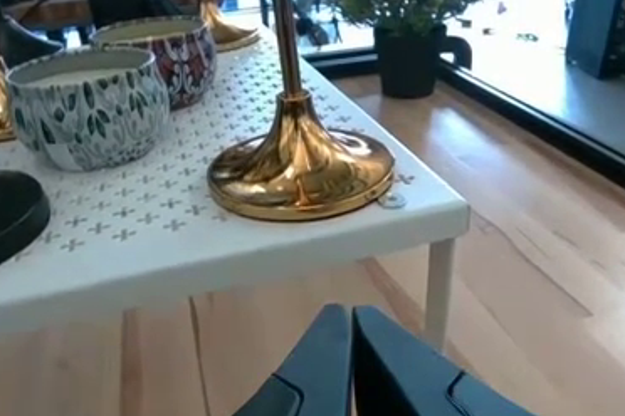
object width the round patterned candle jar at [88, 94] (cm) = 6
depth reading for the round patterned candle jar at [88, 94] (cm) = 19
